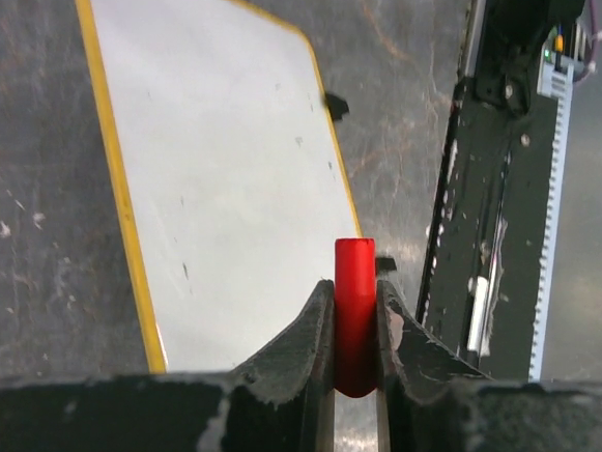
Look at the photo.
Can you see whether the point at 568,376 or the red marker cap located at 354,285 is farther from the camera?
point at 568,376

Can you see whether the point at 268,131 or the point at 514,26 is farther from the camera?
point at 514,26

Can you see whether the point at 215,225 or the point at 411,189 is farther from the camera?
point at 411,189

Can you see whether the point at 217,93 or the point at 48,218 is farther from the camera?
point at 48,218

